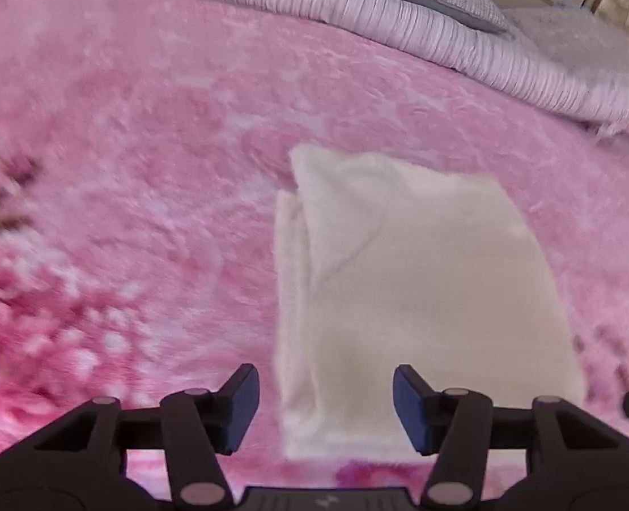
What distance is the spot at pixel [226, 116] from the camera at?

Relative to the camera, the spot at pixel [226, 116] sits at a depth of 47.8 centimeters.

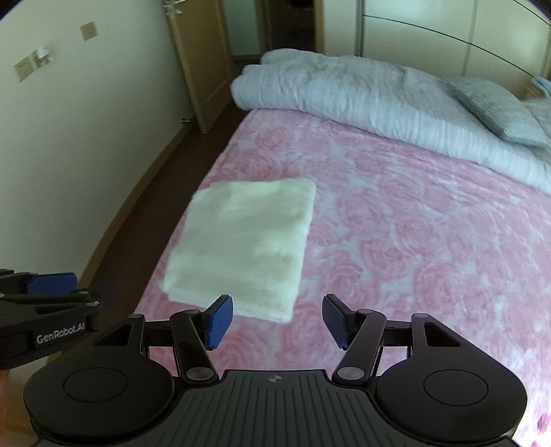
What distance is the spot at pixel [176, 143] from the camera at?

Relative to the camera, the spot at pixel [176, 143] sits at a depth of 176.3 centimeters.

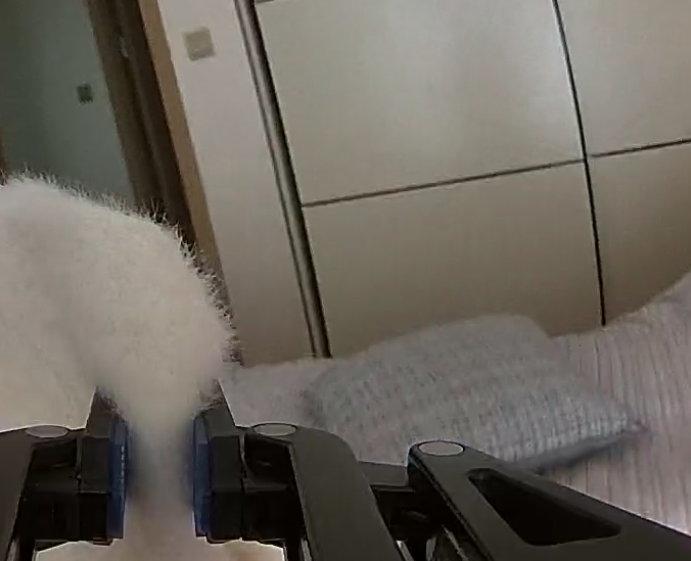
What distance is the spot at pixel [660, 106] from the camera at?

Relative to the camera, the spot at pixel [660, 106] sits at a depth of 206.9 centimeters.

